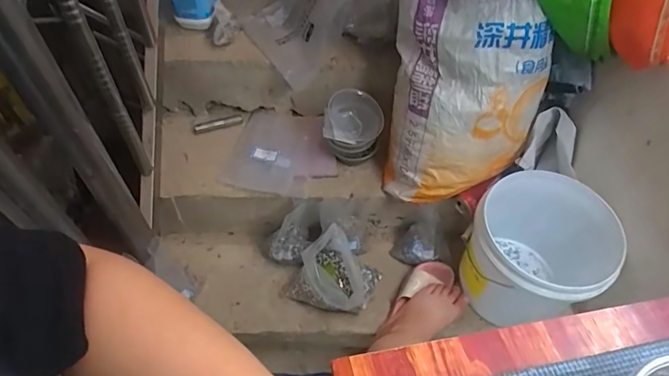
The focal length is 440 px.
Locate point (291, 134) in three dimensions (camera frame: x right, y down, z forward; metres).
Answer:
(-0.109, -0.136, 1.118)

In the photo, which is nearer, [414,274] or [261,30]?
[414,274]

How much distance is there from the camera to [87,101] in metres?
0.776

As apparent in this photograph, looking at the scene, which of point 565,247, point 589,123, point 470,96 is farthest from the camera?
point 565,247

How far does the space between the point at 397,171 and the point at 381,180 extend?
69 millimetres

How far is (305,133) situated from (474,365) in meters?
0.842

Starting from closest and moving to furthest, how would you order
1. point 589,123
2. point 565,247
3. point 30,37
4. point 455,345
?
1. point 455,345
2. point 30,37
3. point 589,123
4. point 565,247

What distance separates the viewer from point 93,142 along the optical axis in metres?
0.644

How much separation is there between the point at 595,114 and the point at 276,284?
2.684 ft

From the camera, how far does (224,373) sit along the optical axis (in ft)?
0.879

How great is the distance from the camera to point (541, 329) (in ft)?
1.176

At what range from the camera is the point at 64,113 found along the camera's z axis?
1.960ft

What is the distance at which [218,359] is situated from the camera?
27.4 centimetres

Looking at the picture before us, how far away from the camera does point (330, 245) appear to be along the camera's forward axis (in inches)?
40.39

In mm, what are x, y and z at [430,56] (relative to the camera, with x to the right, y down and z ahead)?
(182, -250, 841)

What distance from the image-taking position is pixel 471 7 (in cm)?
76.9

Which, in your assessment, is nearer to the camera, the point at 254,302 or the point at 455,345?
the point at 455,345

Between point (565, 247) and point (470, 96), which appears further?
point (565, 247)

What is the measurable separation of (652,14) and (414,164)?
46.8cm

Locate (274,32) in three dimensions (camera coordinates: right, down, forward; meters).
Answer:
(-0.160, -0.416, 1.187)

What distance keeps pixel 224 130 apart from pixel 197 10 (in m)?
0.303

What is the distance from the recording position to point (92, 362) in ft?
0.884

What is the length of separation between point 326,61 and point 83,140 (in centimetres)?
56.8
